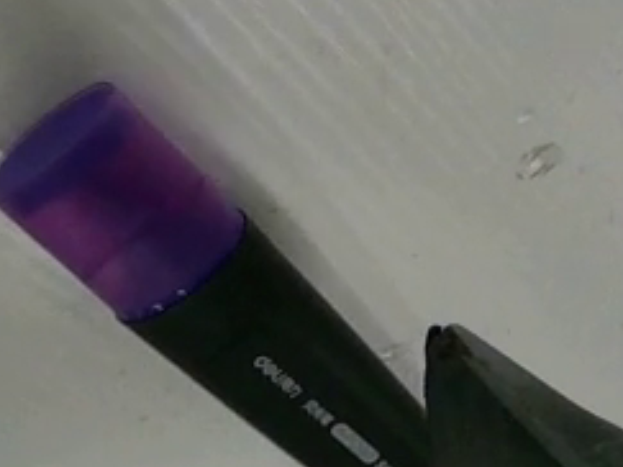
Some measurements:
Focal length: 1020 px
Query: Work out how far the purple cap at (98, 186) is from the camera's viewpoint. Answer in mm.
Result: 150 millimeters.
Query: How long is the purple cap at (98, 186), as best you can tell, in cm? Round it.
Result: 3 centimeters.
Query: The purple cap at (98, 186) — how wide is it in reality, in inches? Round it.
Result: 1 inch.
